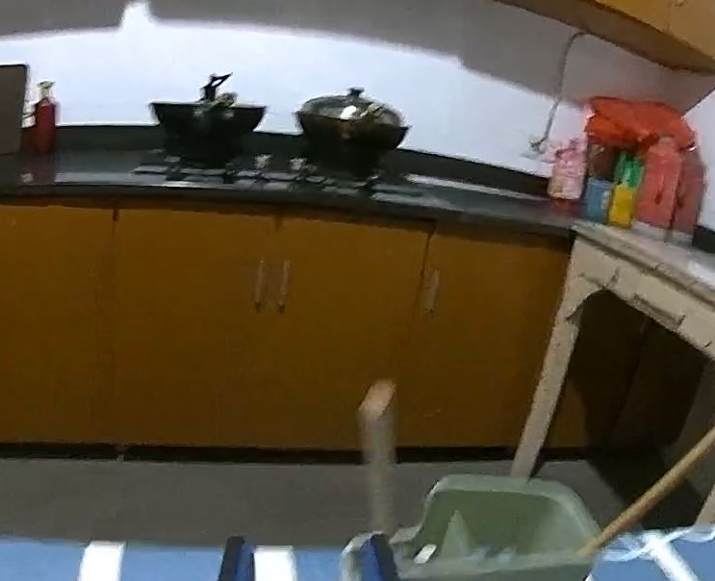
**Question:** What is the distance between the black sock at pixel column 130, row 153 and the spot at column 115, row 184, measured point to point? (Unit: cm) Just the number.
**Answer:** Not found.

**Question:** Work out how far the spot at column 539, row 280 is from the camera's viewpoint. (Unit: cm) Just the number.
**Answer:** 160

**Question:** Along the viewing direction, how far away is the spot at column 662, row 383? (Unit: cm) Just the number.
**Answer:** 185

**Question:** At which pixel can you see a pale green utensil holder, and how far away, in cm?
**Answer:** column 489, row 568, 25 cm

